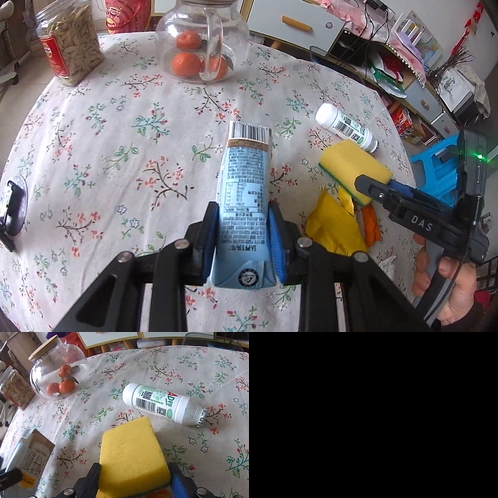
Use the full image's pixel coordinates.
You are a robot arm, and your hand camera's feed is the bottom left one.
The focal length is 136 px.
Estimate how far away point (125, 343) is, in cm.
68.7
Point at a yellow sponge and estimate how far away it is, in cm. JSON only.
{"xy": [132, 454], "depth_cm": 11.7}
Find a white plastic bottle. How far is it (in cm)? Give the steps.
Pixel: (163, 405)
Edges: (161, 416), (167, 391)
Apparent size = √((167 − 161)² + (416 − 391)²) = 26 px
Real size ≈ 3.2 cm
Distance from the camera = focal length × real size ÷ apparent size = 136 × 3.2 ÷ 26 = 16.7 cm
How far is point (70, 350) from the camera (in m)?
0.228
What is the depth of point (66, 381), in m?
0.254
